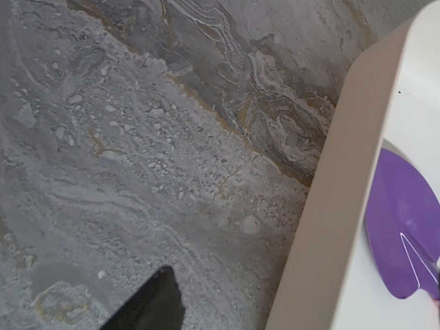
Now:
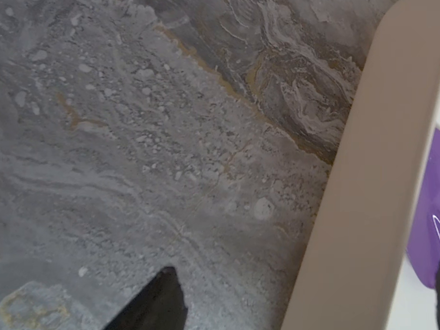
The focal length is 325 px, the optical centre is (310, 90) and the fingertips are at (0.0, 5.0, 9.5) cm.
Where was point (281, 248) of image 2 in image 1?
[266, 259]
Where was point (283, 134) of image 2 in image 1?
[268, 161]
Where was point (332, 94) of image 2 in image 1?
[310, 128]
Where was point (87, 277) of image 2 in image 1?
[105, 279]
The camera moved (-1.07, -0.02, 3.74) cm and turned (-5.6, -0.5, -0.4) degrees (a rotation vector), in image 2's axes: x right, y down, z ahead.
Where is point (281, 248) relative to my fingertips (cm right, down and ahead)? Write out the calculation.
In image 1: (266, 259)
Lens distortion: small, but non-square pixels can throw off triangulation
Depth ≈ 16.3 cm
Right of the camera ≈ -1.5 cm
Down from the camera ≈ 7.4 cm
From the fingertips = (right, down, depth) - fingertips = (-1.5, 7.4, 16.3) - (0.0, 5.0, 9.5) = (-1.5, 2.4, 6.8) cm
Would closing now pinch that exact spot? no
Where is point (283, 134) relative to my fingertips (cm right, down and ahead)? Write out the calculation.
In image 1: (268, 161)
Lens distortion: small
With the camera's turn undone = (268, 161) rotated by (5.6, 0.5, 0.4) degrees = (271, 128)
Shift in x = 271 - 283 = -12 px
Pixels from centre = 271 - 310 = -39 px
Depth = (focal length × move right - pixels from centre × move ahead) / shift = (325 × (-1.07) - (-39) × 3.74) / (-12) = (-347.75 - (-145.86)) / (-12) = -201.89 / (-12) = 16.8 cm
Right of the camera ≈ -1.4 cm
Down from the camera ≈ 2.1 cm
From the fingertips = (right, down, depth) - fingertips = (-1.4, 2.1, 16.8) - (0.0, 5.0, 9.5) = (-1.4, -2.9, 7.3) cm
Would closing now pinch that exact spot? no
